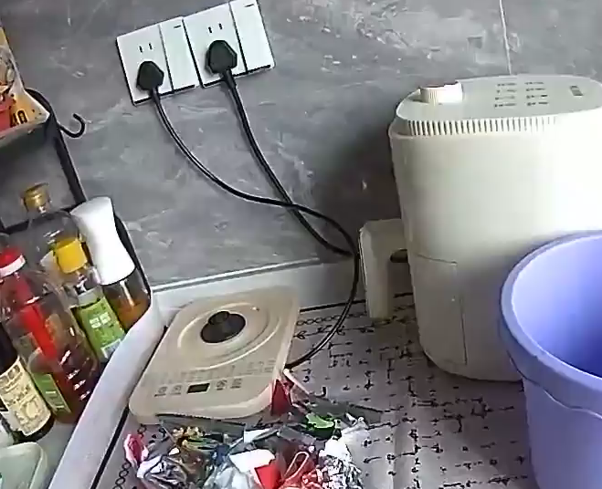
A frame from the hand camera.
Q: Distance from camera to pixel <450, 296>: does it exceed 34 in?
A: No
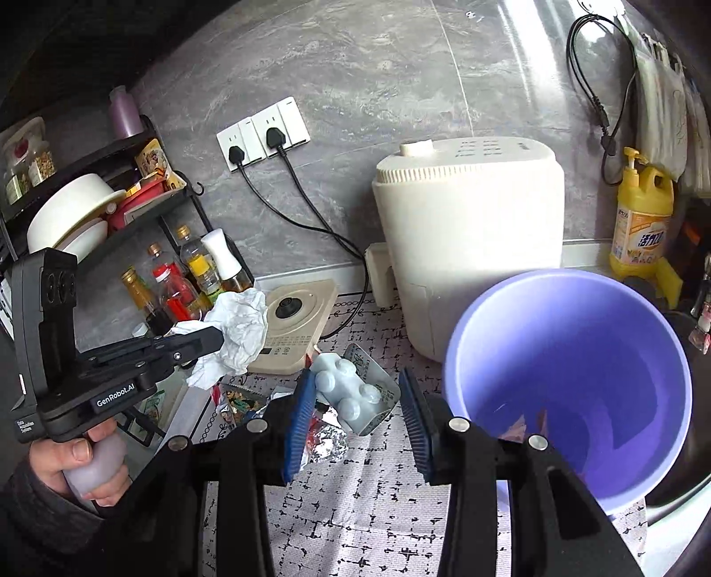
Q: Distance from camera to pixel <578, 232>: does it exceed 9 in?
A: Yes
